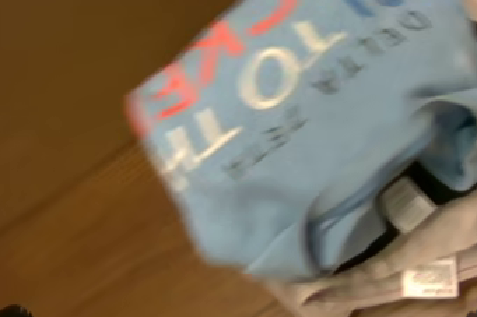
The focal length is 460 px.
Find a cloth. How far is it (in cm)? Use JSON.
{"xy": [333, 85], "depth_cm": 25.5}
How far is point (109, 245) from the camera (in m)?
0.517
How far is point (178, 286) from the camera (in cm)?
45.6
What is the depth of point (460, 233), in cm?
30.4
